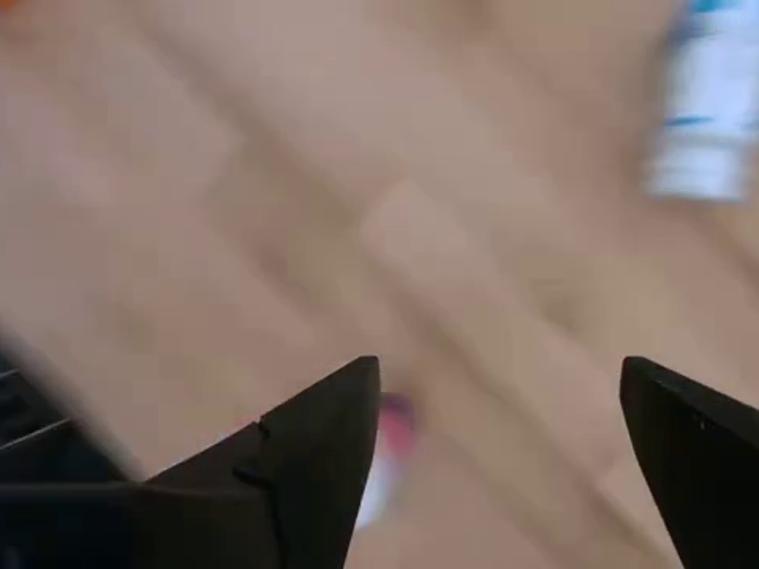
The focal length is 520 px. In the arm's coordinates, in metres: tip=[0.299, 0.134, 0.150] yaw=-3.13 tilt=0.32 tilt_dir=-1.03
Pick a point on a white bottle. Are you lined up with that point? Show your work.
White bottle: at (715, 92)
Going straight down, the gripper lands at: (528, 297)
Gap right in the picture ≈ 0.073 m
Gap up in the picture ≈ 0.088 m
Picture right, in the arm's axes = (cos(yaw), sin(yaw)) = (cos(-3.13), sin(-3.13)) = (-1.000, -0.012)
Picture up, in the arm's axes = (-sin(yaw), cos(yaw)) = (0.012, -1.000)
Move = gap right · picture right + gap up · picture up = 0.073 · (-1.000, -0.012) + 0.088 · (0.012, -1.000) = (-0.072, -0.089) m
Goal = tip + move = (0.299, 0.134) + (-0.072, -0.089) = (0.227, 0.045) m
Length of the move = √((-0.072)² + (-0.089)²) = 0.114 m
Lined up (within 0.02 m)? 0.114 ≥ 0.02, so no
